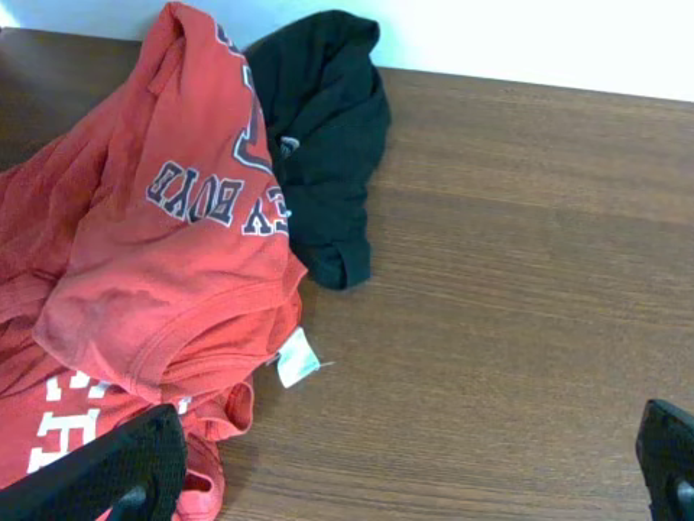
<question>Is the small white label positioned less than 70 cm from the arm's fingertips?</question>
<answer>Yes</answer>
<question>Is the black garment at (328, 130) to the gripper's left or to its right?</question>
<answer>Left</answer>
<question>Give the depth of the black garment relative to the camera.</question>
<answer>41.3 cm</answer>
